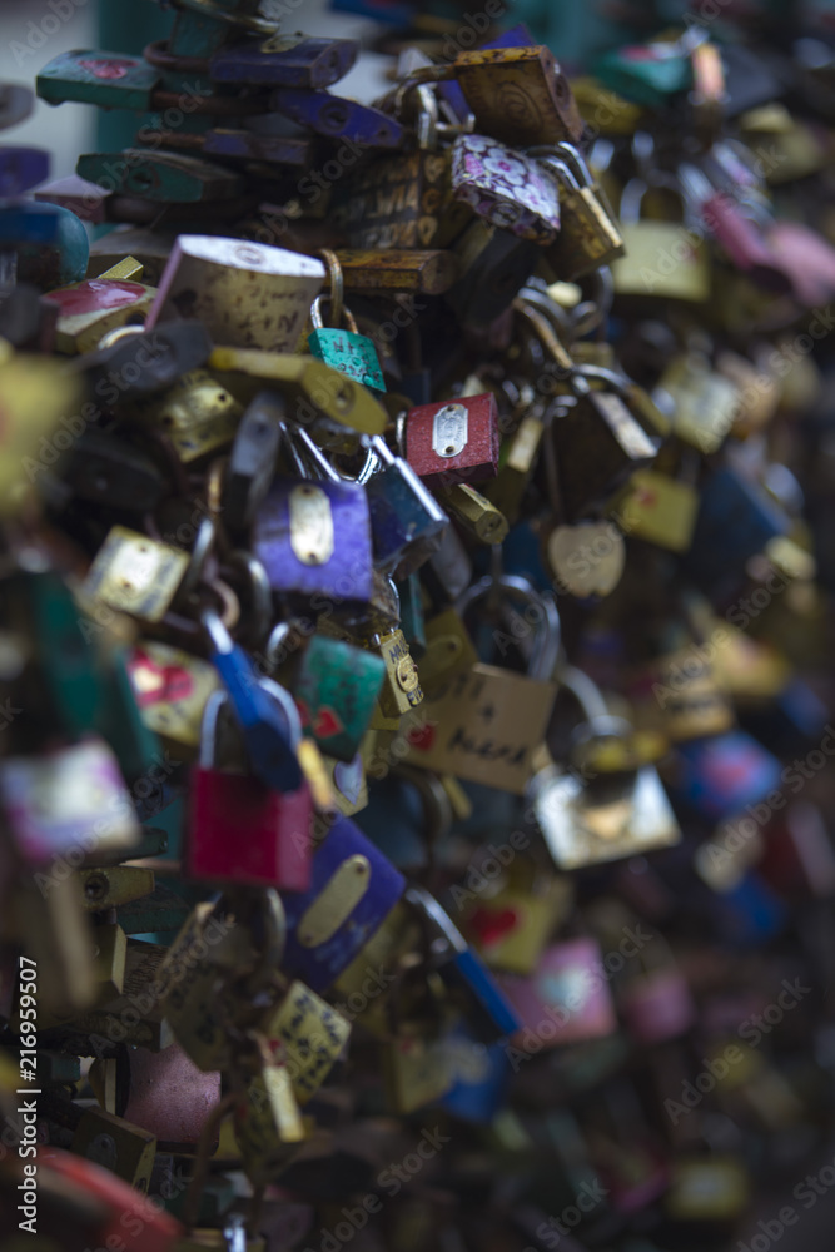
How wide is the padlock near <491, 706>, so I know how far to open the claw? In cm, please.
4.3 centimetres wide.
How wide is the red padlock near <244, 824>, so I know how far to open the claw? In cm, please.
4.2 centimetres wide.
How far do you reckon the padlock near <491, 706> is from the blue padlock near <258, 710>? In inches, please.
Close to 9.3 inches.
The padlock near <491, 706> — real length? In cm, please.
close to 8.0 centimetres
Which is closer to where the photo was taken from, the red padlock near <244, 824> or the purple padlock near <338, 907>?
The red padlock, it seems.
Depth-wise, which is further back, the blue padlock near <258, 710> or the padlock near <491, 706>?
Farther: the padlock
